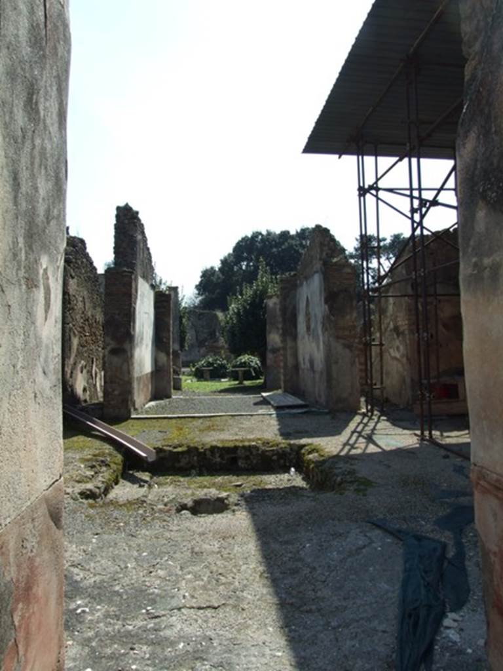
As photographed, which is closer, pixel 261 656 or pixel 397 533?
pixel 261 656

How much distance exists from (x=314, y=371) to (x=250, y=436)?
3838 millimetres

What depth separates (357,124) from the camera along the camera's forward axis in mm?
8016

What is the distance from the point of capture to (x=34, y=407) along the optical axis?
64.9 inches

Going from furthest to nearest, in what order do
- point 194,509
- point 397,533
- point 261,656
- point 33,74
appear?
point 194,509 → point 397,533 → point 261,656 → point 33,74

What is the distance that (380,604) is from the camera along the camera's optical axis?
2.59 meters

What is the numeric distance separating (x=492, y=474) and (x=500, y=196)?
0.86 m

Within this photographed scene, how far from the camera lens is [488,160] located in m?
1.65

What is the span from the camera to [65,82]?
6.63ft

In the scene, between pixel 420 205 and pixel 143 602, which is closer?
pixel 143 602

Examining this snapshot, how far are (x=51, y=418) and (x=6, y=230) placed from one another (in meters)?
0.70

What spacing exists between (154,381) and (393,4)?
9.03 meters

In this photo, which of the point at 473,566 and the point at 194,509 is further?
the point at 194,509

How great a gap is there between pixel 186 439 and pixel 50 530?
16.6ft

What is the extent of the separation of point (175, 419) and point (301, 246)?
131 ft

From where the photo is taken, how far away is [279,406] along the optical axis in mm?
10258

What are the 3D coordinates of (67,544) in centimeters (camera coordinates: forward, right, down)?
(349, -121, 137)

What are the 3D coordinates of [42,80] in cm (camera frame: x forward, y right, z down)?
(171, -68, -82)

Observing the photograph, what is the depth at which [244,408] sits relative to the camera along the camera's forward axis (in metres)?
10.3

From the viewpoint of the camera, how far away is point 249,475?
6.03 m

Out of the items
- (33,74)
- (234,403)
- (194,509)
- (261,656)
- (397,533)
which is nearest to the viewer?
(33,74)

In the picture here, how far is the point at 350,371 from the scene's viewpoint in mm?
9188

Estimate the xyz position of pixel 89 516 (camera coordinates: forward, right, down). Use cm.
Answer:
(409, -125, 139)
